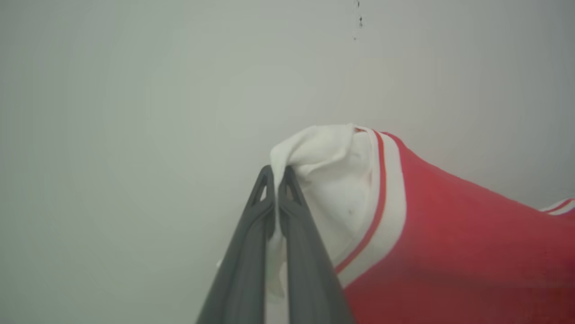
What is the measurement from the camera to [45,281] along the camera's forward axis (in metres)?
0.20

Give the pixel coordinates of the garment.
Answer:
(449,233)

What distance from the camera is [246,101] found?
0.684 feet

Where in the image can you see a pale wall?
[134, 112]

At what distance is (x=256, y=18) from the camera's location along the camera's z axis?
0.662ft
